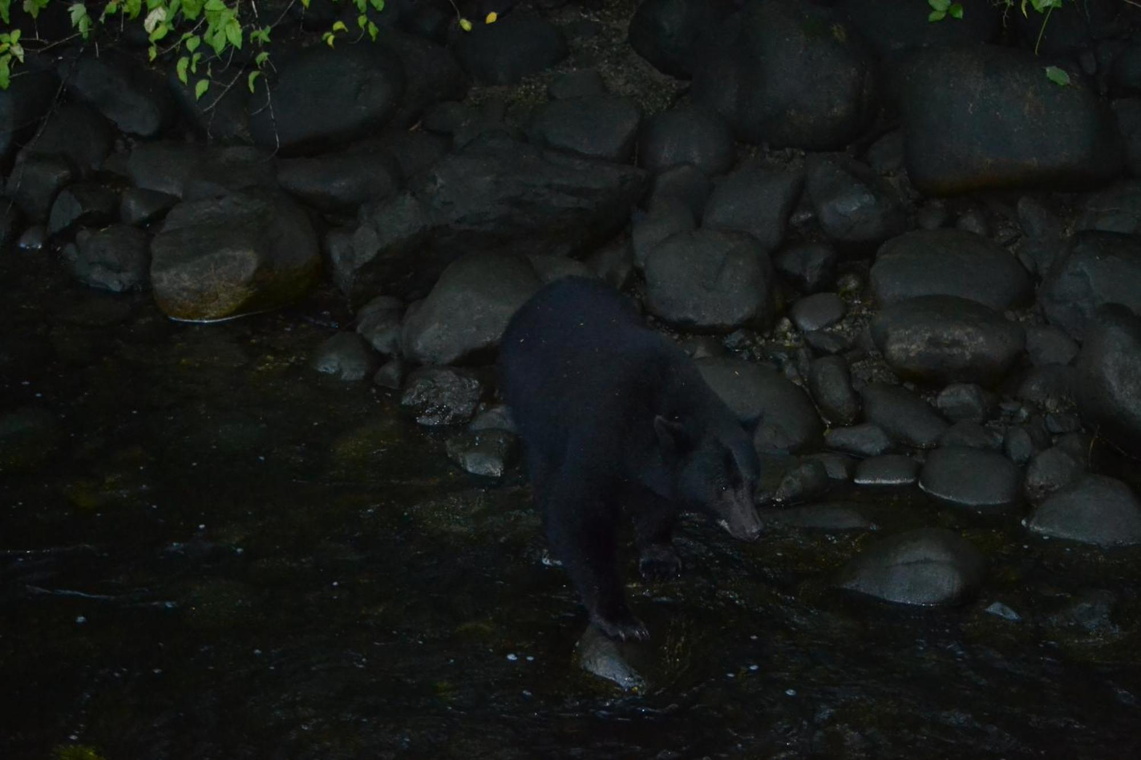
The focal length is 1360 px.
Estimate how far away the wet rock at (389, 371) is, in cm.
934.4
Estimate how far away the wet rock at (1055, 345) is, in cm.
917.2
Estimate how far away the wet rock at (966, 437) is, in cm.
851.6
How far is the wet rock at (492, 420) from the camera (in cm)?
876.6
